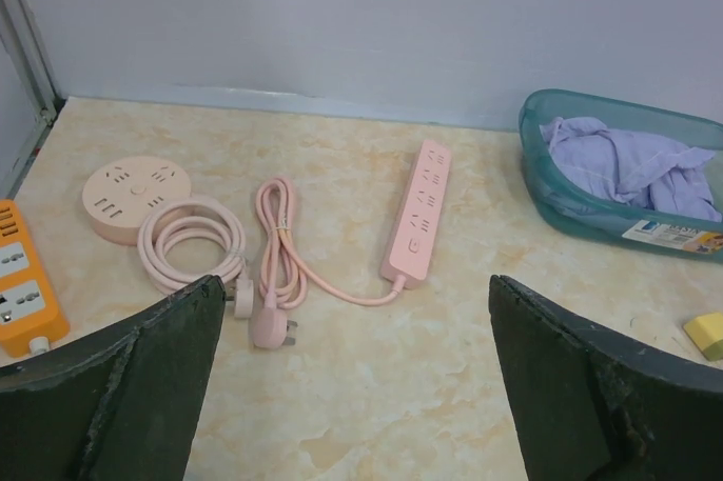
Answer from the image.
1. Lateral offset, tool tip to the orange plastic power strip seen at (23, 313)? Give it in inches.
11 in left
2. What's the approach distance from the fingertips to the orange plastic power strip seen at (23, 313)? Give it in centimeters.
10 cm
